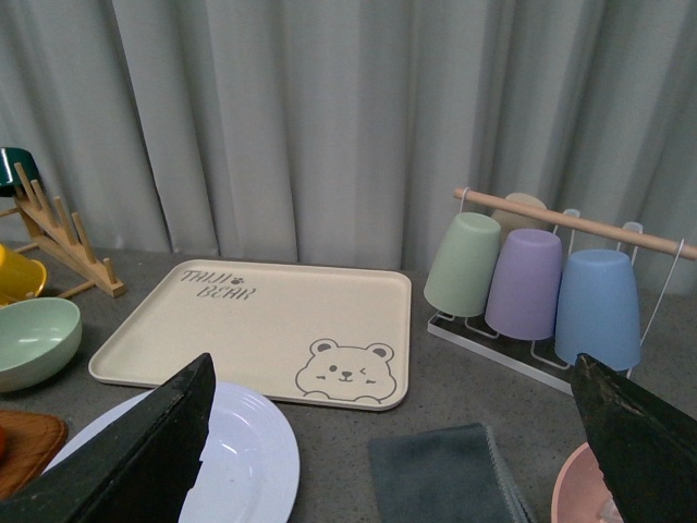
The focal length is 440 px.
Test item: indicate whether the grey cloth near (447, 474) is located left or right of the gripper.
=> Right
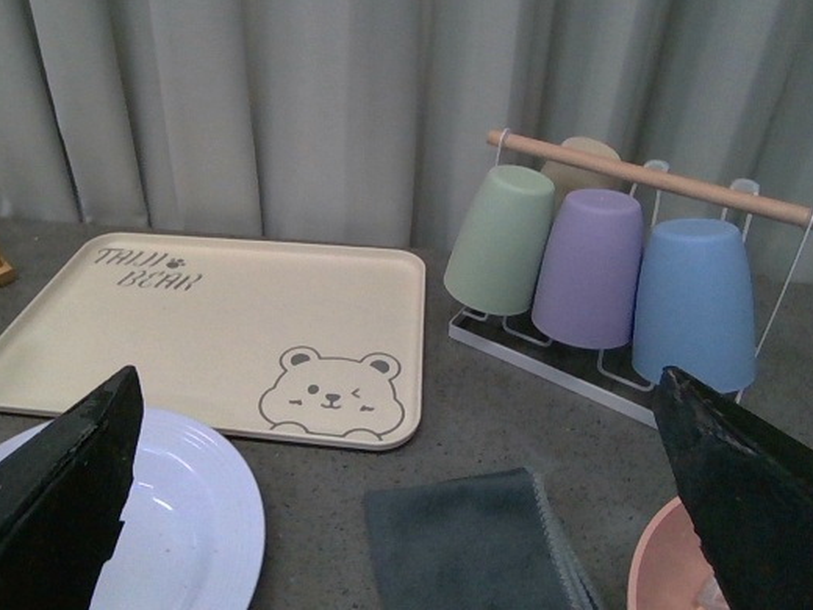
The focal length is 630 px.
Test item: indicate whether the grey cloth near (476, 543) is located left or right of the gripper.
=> Right
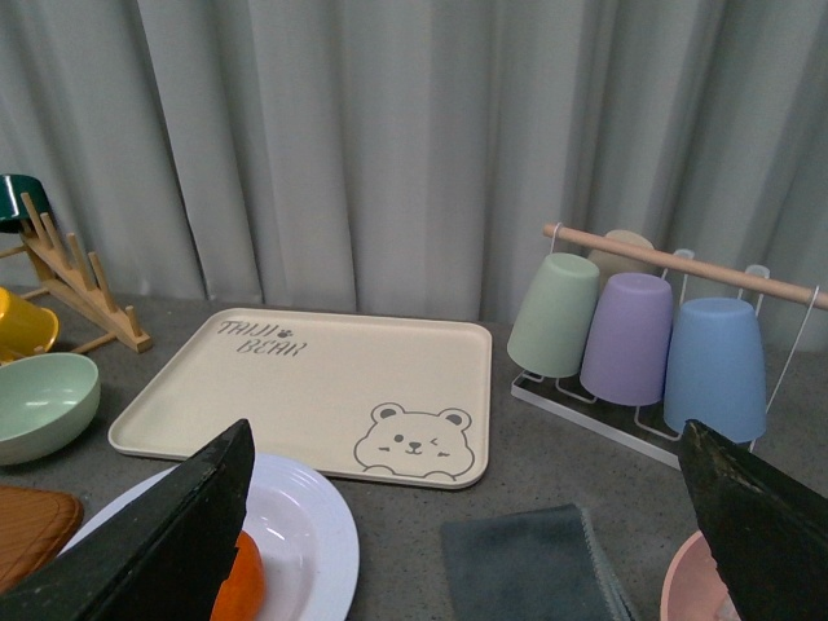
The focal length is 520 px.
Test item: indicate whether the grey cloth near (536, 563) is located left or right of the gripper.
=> Right
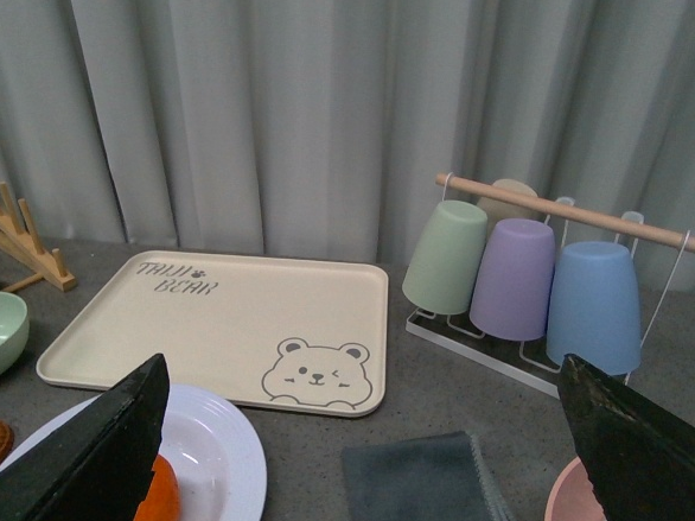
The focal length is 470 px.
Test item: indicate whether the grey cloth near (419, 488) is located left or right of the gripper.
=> Right
